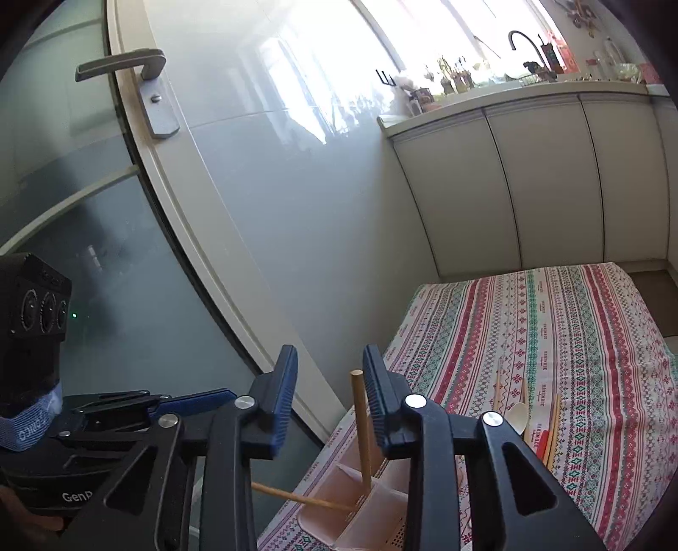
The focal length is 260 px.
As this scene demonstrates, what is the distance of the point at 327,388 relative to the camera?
41.9 cm

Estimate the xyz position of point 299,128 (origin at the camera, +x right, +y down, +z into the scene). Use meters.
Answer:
(-0.079, -0.397, 0.566)

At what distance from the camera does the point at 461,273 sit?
1.061m

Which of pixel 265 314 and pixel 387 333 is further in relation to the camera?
pixel 387 333

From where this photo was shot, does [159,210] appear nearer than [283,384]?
No

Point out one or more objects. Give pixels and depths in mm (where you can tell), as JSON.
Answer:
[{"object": "white spoon", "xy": [518, 416], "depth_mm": 260}, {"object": "patterned counter", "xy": [572, 339]}, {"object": "pink utensil caddy", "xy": [360, 517]}]

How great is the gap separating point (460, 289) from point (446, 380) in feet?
0.887

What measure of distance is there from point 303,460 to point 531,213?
1030 mm

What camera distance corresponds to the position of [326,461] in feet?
1.124

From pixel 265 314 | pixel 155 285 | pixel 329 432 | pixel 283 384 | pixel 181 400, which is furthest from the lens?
pixel 329 432

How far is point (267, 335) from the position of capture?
33.8cm

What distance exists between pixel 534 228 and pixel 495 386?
75.4 cm

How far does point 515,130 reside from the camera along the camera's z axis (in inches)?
23.45

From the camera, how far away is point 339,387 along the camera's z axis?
61.4 centimetres

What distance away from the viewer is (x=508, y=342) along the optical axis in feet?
1.261

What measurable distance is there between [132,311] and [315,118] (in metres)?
0.647

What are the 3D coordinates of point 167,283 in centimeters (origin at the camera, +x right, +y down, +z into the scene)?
(-19.0, -0.3, 26.0)

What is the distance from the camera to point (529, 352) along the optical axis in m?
0.338
